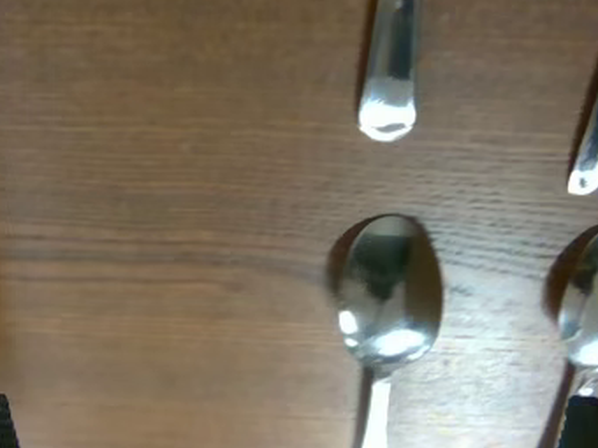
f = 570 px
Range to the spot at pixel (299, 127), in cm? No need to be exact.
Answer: 21 cm or so.
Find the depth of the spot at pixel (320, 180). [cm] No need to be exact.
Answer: 22 cm, roughly.
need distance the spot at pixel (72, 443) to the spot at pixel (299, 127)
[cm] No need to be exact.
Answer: They're about 20 cm apart.
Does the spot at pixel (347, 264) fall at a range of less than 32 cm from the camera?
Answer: yep
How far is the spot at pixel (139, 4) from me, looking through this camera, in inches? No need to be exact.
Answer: Around 7 in.
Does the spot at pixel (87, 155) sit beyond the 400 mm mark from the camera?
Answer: nope
